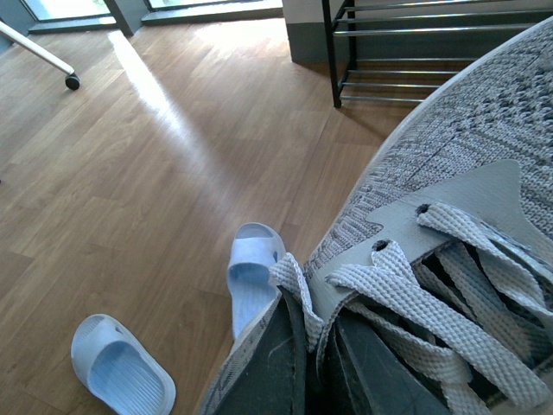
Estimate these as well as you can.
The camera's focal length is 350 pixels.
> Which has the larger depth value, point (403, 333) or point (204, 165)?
Point (204, 165), it's more distant.
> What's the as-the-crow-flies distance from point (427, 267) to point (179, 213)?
It comes to 72.5 centimetres.
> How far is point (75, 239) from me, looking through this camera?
About 80.6 centimetres from the camera.
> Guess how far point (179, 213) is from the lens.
76.9 centimetres or so.
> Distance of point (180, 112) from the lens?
That's 103.2 centimetres.
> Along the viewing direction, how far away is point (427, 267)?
9.1 centimetres or so.
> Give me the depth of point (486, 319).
The camera is 8.4 centimetres from point (486, 319).
